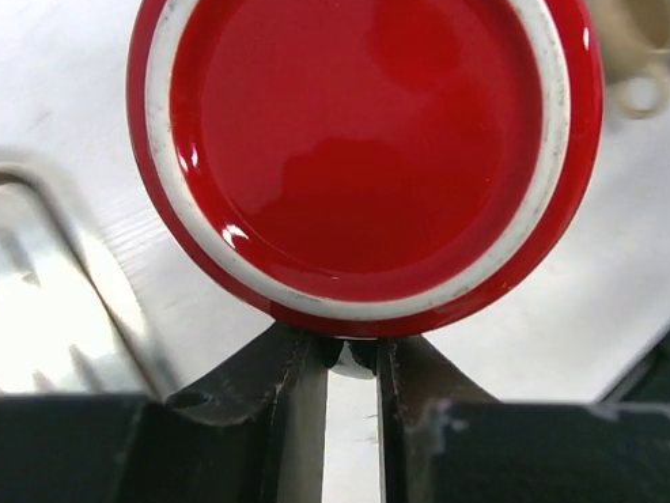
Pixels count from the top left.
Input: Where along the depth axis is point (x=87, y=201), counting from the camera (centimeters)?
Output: 35.4 cm
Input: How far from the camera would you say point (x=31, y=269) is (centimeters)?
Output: 33.7 cm
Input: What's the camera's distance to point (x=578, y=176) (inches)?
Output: 3.4 in
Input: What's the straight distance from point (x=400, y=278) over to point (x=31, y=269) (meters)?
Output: 0.312 m
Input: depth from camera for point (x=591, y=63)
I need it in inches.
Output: 3.2 in
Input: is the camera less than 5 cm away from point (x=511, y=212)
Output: no
